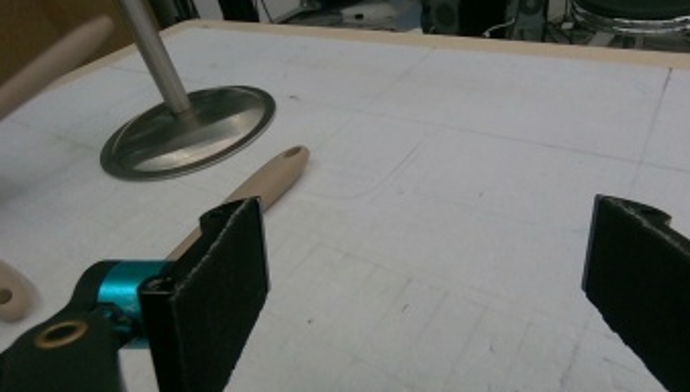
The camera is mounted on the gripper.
**depth from camera for the point at <43, 219>
Measure in cm. Roughly is fine. Reply in plain English.**
That's 33 centimetres.

**For the log: distance between the point at <196, 70> and the point at <109, 72> (cm)? Roughly is fine. Reply in plain English.**
It comes to 13 centimetres.

**Distance to the point at <196, 70> exceeds distance to the point at <309, 76> by how much (cm)? Roughly is fine. Reply in plain English.**
That's about 7 centimetres.

**does the point at <354, 152> sit further than 21 centimetres away from the lens
Answer yes or no.**
Yes

**Looking at this photo, what's the depth of the point at <182, 166> (cm)? Roughly is fine. Reply in plain English.**
About 34 centimetres from the camera.

**what is distance between the point at <182, 166> and the point at <354, 152>
Measure in cm. Roughly is fine. Reply in plain English.**
Just about 13 centimetres.

**In this picture, how far from the camera is the point at <109, 72> (cm)? Roughly is fine. Reply in plain English.**
About 55 centimetres.

**What distance is the point at <397, 52> from the camera at (cm)? Roughly is fine. Reply in plain English.**
It's about 43 centimetres away.

